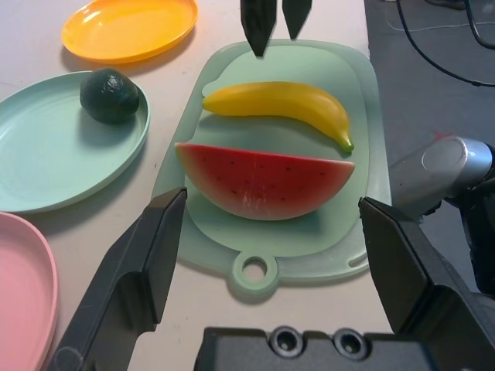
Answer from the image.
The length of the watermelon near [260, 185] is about 11.2 cm.
